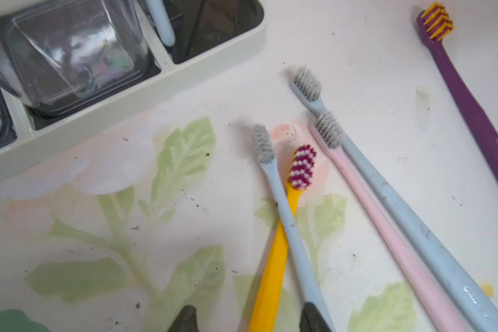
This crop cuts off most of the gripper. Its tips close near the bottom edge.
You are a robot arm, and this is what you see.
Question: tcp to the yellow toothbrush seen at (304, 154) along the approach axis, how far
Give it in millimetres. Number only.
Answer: 81

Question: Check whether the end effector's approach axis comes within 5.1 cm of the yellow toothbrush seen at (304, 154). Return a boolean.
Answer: True

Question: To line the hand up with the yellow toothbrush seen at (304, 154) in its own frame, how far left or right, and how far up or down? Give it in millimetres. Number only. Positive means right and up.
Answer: (31, 22)

